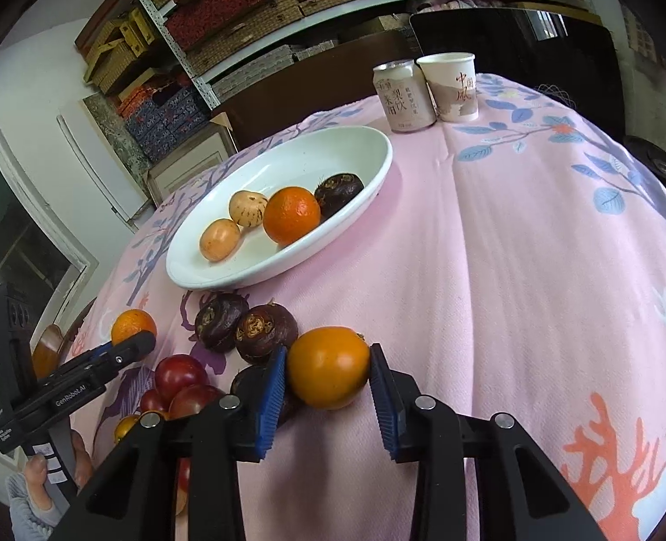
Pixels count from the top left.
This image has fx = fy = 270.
How far is the spot at pixel (422,81) from where the picture was taken? Answer in a sentence.
Answer:
From where the picture was taken, the spot at pixel (422,81) is about 10.0 inches away.
camera to the spot at pixel (360,153) distance pls
Answer in a sentence.
Answer:
The estimated depth of the spot at pixel (360,153) from the camera is 10.6 inches.
Could you check which is nearer to the camera, the spot at pixel (512,305) or the spot at pixel (469,167)? Answer in a sentence.
Answer:
For the spot at pixel (512,305) versus the spot at pixel (469,167), closer to the camera is the spot at pixel (512,305).
